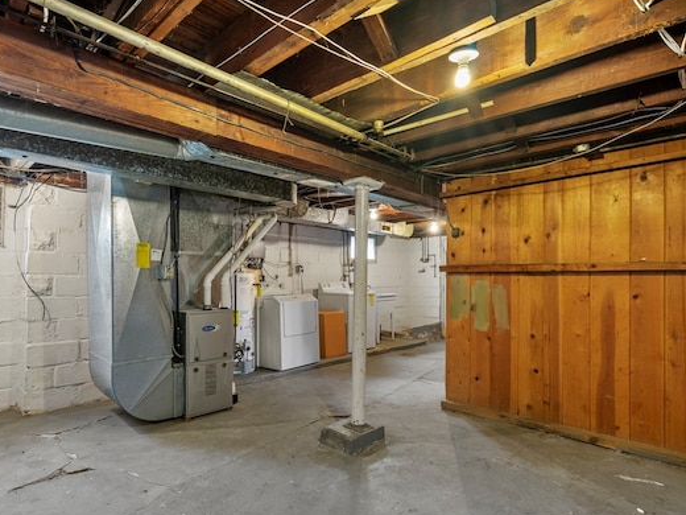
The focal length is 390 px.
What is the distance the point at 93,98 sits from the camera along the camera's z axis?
5.08 ft

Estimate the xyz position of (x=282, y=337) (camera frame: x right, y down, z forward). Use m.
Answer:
(-0.73, 0.97, 4.72)

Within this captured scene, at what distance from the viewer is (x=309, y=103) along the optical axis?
7.03 feet

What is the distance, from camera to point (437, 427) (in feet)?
10.0

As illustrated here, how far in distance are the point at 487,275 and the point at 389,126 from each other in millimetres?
1574

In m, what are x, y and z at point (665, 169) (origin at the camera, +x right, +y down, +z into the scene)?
(2.06, -0.56, 2.59)

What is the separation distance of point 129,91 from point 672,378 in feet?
11.3

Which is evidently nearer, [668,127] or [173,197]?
[668,127]

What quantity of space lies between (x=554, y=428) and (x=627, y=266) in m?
1.26

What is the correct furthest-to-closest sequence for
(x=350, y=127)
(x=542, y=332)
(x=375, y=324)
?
(x=375, y=324), (x=542, y=332), (x=350, y=127)

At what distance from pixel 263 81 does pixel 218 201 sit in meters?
1.85

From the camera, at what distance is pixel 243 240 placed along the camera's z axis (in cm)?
386

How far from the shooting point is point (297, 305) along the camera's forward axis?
16.1 feet

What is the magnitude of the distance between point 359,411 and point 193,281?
1.78 metres

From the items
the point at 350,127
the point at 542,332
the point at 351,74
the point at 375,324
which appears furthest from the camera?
the point at 375,324

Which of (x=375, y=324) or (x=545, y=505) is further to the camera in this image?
(x=375, y=324)

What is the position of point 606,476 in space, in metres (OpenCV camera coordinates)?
(1.54, 1.28, 2.34)

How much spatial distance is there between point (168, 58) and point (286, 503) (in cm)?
212

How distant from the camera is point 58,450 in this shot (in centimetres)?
250

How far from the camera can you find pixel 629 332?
2.69 meters

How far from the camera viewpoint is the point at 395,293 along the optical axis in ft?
24.4

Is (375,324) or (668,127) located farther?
(375,324)

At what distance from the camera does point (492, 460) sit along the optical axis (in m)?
2.51
